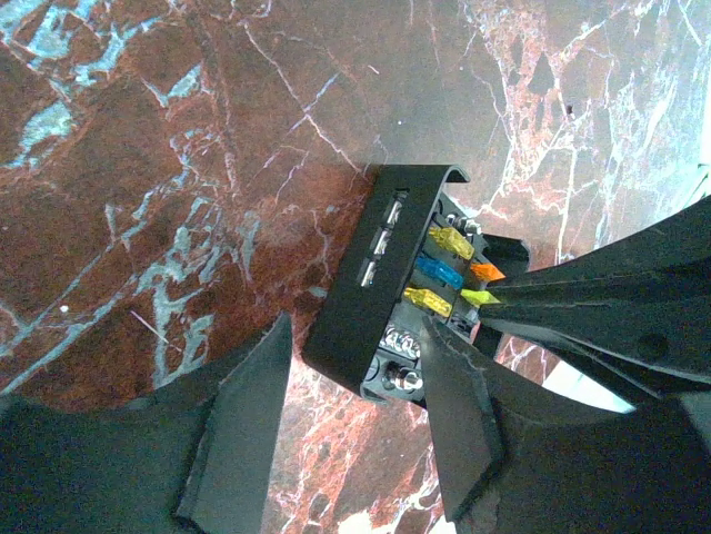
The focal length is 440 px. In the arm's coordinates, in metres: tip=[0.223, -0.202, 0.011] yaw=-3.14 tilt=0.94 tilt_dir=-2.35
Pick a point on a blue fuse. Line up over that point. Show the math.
Blue fuse: pixel (436, 269)
Spot straight below the gripper: (308, 307)
Gap right in the picture ≈ 0.037 m
Gap up in the picture ≈ 0.014 m
Picture right, in the arm's axes = (cos(yaw), sin(yaw)) = (cos(-3.14), sin(-3.14)) = (-1.000, -0.002)
Picture up, in the arm's axes = (-sin(yaw), cos(yaw)) = (0.002, -1.000)
Move = gap right × picture right + gap up × picture up = 0.037 × (-1.000, -0.002) + 0.014 × (0.002, -1.000) = (-0.037, -0.014) m
New position = tip + move = (0.223, -0.202) + (-0.037, -0.014) = (0.186, -0.216) m
Length of the move = √((-0.037)² + (-0.014)²) = 0.040 m
Lined up already (within 0.02 m)? 0.040 ≥ 0.02, so no
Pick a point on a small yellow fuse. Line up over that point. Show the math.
Small yellow fuse: pixel (474, 297)
Spot straight below the gripper: (308, 307)
Gap right in the picture ≈ 0.063 m
Gap up in the picture ≈ -0.003 m
Picture right, in the arm's axes = (cos(yaw), sin(yaw)) = (cos(-3.14), sin(-3.14)) = (-1.000, -0.002)
Picture up, in the arm's axes = (-sin(yaw), cos(yaw)) = (0.002, -1.000)
Move = gap right × picture right + gap up × picture up = 0.063 × (-1.000, -0.002) + (-0.003) × (0.002, -1.000) = (-0.063, 0.003) m
New position = tip + move = (0.223, -0.202) + (-0.063, 0.003) = (0.160, -0.199) m
Length of the move = √((-0.063)² + 0.003²) = 0.063 m
Lined up already (within 0.02 m)? 0.063 ≥ 0.02, so no
